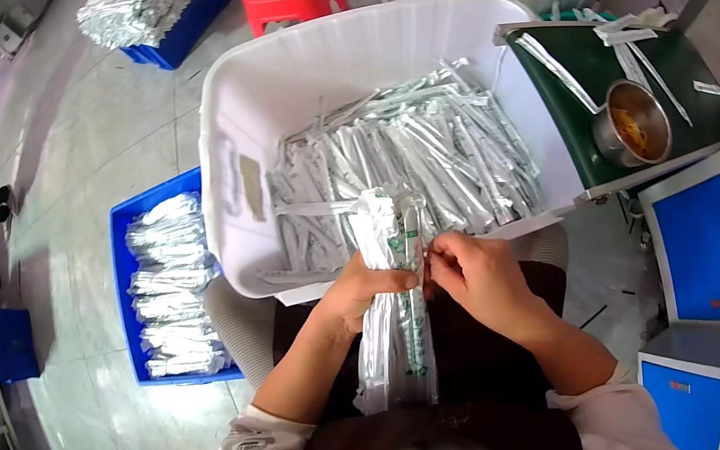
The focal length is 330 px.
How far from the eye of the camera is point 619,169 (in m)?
0.388

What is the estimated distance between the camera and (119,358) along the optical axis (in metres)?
0.930

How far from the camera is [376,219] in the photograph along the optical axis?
0.919ft

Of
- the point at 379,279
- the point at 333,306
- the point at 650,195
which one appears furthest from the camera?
the point at 650,195

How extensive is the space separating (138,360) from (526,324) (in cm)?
93.8

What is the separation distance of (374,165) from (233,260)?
343mm

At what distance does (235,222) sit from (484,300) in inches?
18.70

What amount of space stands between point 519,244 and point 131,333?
0.966 meters

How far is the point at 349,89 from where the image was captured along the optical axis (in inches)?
31.53

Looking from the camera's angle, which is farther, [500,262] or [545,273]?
[545,273]

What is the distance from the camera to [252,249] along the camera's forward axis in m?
0.617

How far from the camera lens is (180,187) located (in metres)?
0.796

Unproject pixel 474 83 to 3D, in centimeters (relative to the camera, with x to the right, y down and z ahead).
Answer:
(33.4, -41.5, 85.5)

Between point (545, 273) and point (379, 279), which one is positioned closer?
point (379, 279)

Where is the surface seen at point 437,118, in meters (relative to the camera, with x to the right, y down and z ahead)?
(0.176, -0.243, 0.703)

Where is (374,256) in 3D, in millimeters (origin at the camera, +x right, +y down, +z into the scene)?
(13, 28, 292)

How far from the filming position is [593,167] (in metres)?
0.411

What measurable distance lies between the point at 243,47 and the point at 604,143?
0.665m

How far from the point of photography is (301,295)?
47.7 cm

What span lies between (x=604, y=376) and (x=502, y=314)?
0.156m

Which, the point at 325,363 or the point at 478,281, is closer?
the point at 478,281

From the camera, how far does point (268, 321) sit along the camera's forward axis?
480 millimetres

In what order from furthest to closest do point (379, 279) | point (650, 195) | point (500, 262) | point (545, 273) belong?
point (650, 195) > point (545, 273) > point (379, 279) > point (500, 262)
